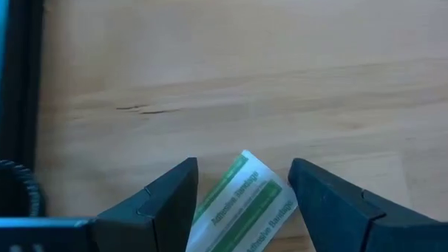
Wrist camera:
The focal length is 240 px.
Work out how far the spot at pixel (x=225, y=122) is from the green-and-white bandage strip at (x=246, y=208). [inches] It comes to 1.5 in.
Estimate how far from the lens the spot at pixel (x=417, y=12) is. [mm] I'd say 119 mm.
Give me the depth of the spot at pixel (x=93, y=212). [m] It's about 0.105 m away.
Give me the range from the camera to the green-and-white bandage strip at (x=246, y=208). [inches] About 4.0 in from the camera.
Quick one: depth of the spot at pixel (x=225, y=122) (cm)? Close to 11.1 cm.
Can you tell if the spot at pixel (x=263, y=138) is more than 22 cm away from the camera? No.
